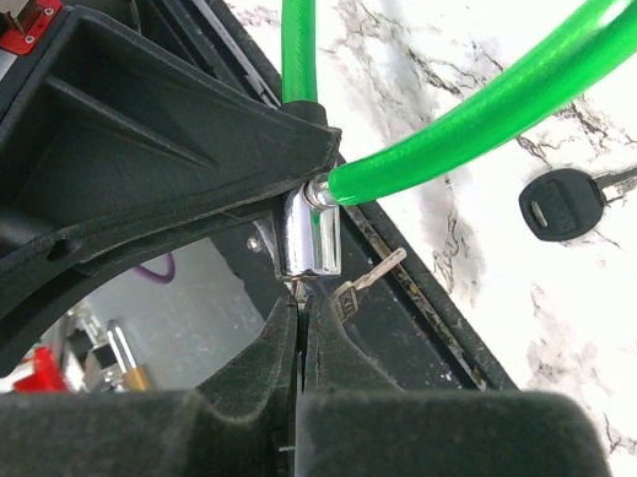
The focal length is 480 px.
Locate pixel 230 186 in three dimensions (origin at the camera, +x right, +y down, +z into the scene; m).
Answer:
(-0.025, -0.015, 0.140)

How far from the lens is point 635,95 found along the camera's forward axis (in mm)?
155

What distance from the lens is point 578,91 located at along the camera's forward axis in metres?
0.08

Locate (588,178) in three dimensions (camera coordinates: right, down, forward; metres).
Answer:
(0.097, -0.022, 0.169)

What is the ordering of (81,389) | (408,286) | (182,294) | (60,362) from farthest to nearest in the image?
(60,362)
(81,389)
(182,294)
(408,286)

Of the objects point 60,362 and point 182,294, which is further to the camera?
point 60,362

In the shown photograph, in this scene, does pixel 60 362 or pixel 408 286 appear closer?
pixel 408 286

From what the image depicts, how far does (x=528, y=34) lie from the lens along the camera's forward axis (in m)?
0.17

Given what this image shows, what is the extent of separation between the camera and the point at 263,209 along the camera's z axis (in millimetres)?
161

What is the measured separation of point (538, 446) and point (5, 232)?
0.413 ft

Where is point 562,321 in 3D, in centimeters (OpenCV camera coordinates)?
(10.2, 3.5, 19.8)

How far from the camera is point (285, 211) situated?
0.499ft

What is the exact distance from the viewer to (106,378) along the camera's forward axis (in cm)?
69.1

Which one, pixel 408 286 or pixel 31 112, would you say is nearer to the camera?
pixel 31 112

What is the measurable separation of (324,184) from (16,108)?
0.08 metres

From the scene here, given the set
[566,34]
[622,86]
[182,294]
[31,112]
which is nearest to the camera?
[566,34]

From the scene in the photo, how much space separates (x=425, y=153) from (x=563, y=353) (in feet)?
0.47

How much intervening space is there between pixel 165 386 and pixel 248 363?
0.53 meters

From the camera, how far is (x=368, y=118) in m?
0.24

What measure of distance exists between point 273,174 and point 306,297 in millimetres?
38

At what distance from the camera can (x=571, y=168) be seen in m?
0.17

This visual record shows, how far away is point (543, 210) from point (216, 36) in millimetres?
223

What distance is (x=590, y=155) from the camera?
17.0cm
